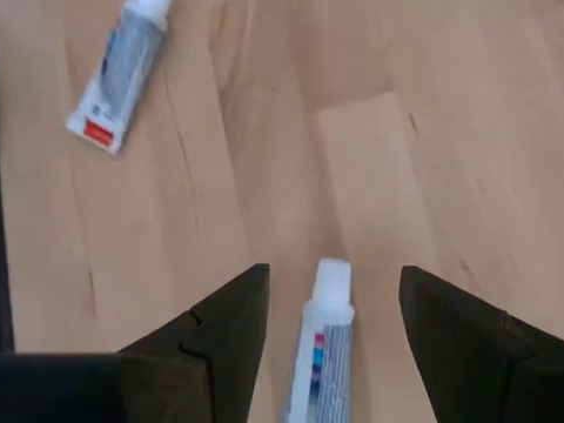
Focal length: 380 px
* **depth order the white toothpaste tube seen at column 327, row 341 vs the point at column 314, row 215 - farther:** The point at column 314, row 215
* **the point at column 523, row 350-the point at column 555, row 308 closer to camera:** The point at column 523, row 350
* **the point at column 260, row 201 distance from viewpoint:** 20.2 centimetres
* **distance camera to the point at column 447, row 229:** 17.7 centimetres
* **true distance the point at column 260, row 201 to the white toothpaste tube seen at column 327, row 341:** 7.8 centimetres
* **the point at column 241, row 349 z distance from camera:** 7.8 centimetres
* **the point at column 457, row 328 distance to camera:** 7.1 centimetres
